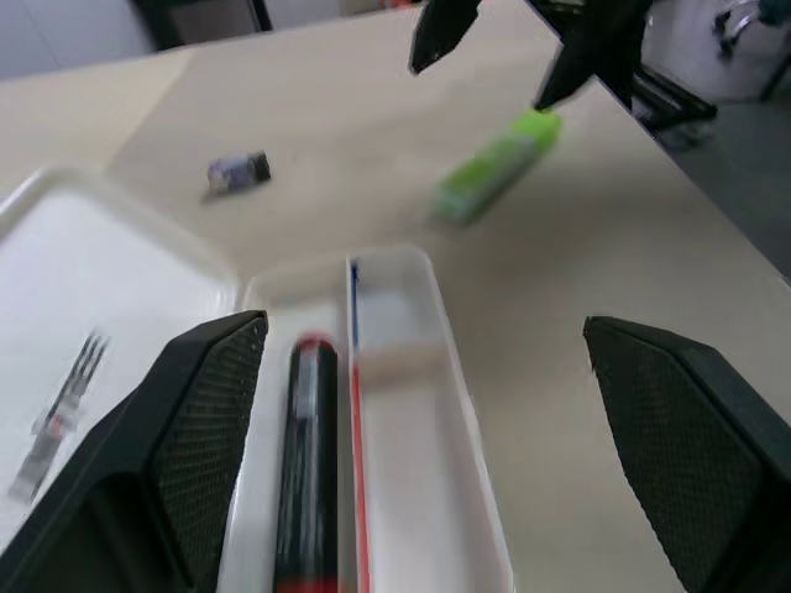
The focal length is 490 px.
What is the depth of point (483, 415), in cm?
17.6
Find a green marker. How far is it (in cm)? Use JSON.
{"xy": [473, 185], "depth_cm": 27.7}
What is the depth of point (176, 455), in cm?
6.2
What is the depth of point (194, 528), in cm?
6.6
